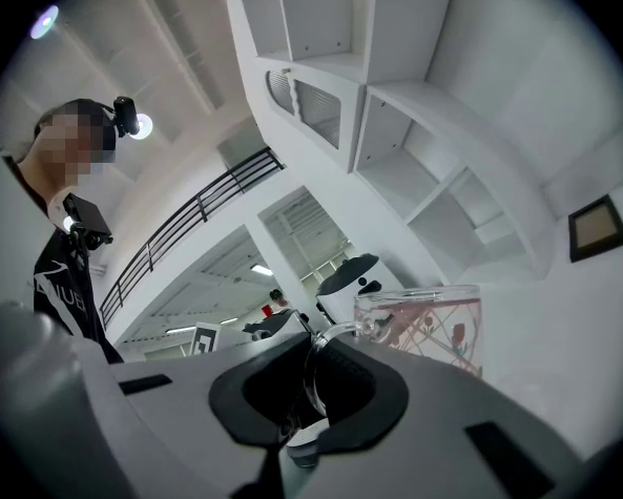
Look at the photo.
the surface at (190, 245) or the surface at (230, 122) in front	the surface at (190, 245)
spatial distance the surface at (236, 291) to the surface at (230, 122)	4.3 m
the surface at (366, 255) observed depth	1.1 m
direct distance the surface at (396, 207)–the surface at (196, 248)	2.5 m
